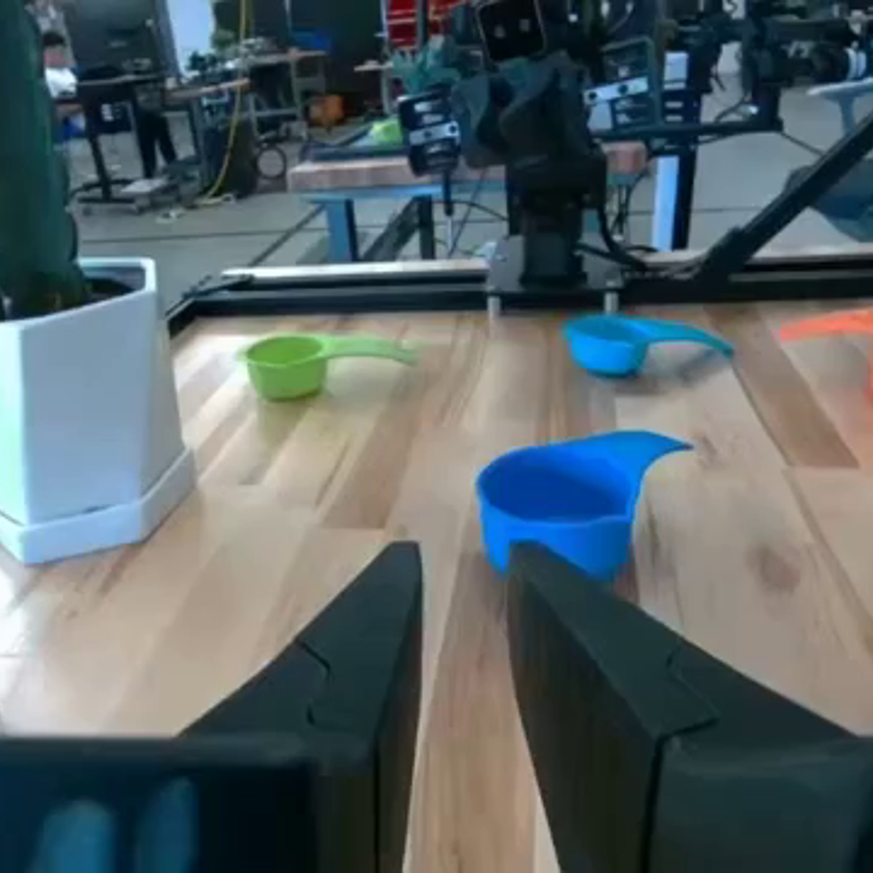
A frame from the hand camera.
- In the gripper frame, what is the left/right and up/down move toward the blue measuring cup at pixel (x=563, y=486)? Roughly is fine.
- 76 mm right / 107 mm down
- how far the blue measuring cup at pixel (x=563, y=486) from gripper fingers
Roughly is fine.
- 313 mm
